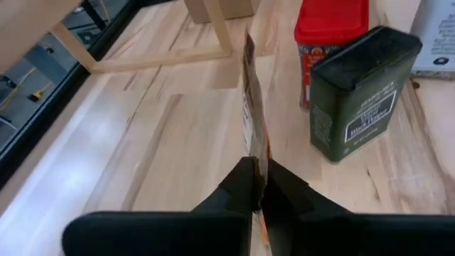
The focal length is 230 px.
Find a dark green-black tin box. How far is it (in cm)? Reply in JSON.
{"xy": [360, 75], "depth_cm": 12.8}
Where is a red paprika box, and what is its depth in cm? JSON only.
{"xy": [332, 22], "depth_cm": 16.1}
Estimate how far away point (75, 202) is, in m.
0.245
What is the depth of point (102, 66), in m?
0.394
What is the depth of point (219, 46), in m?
0.330
